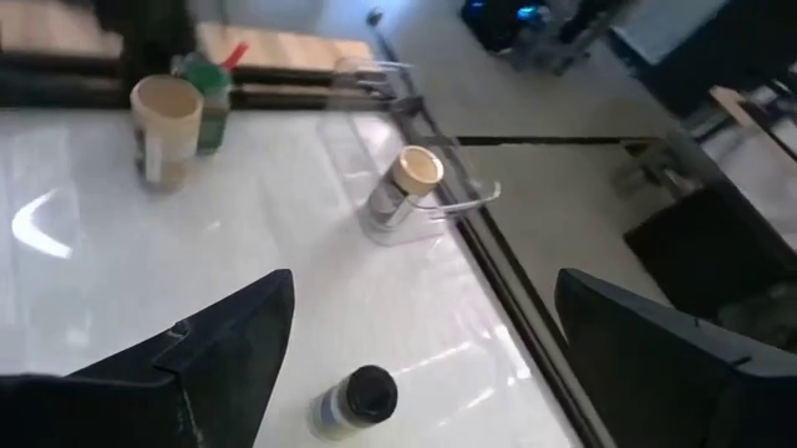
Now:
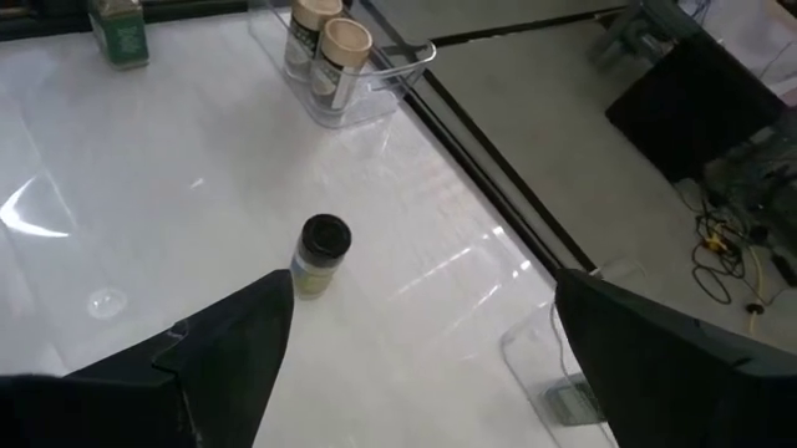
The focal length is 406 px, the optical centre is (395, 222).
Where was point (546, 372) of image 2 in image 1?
out of view
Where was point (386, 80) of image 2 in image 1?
[446, 212]
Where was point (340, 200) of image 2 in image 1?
[378, 326]
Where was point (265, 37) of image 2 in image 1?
[332, 140]
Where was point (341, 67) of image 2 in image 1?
[407, 194]
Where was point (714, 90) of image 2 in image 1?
[734, 237]
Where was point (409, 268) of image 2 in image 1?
[437, 416]
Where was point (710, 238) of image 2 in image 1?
hidden
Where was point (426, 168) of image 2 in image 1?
[467, 301]
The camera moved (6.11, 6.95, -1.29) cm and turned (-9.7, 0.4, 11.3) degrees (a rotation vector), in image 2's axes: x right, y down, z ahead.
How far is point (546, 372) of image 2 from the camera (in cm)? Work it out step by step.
Match in image 1: out of view, so can't triangulate
Estimated depth ≈ 48.5 cm
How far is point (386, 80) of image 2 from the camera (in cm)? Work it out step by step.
Match in image 1: (446, 212)
Lens distortion: small
Corrected for the turn = (446, 212) rotated by (9.7, -0.4, -11.3) degrees = (434, 133)
Parallax in y = 133 − 80 = 53 px
Pixels from centre = 133 − 222 = -89 px
Depth = (focal length × move down − pixels from centre × move ahead) ÷ parallax = (406 × 6.95 − (-89) × (-1.29)) ÷ 53 = (2821.7 − 114.81) ÷ 53 = 2706.89 ÷ 53 = 51.1 cm
